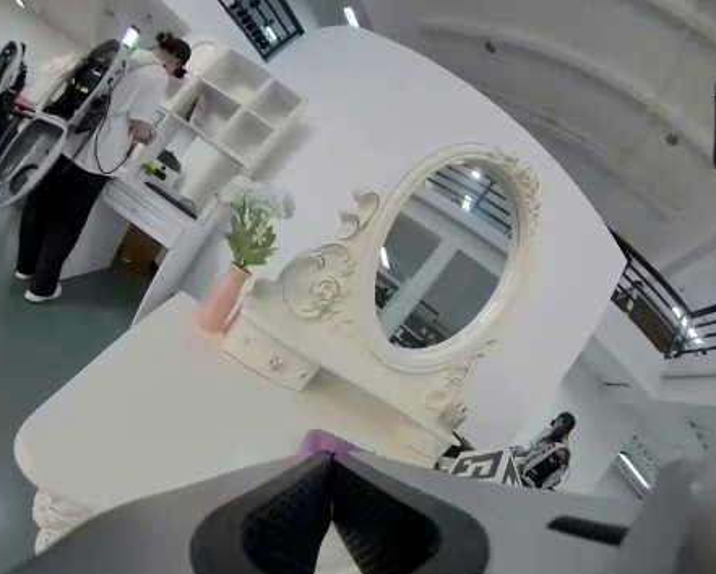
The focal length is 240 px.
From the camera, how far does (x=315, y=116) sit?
1782 millimetres

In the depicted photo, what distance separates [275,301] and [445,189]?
3751 millimetres

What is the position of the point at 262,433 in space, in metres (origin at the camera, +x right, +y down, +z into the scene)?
(-0.122, 0.187, 0.263)

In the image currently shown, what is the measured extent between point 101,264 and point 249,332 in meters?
1.99

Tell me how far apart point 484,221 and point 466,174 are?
79.1cm

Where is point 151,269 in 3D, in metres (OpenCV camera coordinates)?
(-2.009, -0.260, 1.955)

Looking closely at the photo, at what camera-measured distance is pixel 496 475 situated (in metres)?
0.17

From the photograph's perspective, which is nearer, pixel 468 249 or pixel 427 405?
pixel 427 405

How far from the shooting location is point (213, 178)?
205.2cm

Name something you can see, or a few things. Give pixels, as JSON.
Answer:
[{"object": "cloth", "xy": [323, 443]}]

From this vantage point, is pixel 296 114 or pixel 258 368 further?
pixel 296 114

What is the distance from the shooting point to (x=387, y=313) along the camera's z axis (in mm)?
3411

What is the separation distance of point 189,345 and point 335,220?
1.37 metres

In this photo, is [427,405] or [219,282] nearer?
[219,282]

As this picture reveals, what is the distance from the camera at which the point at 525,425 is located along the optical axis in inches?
34.30

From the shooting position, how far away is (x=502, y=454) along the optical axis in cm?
19.4

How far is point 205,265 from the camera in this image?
5.505 feet

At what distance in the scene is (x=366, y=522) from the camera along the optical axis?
65 mm
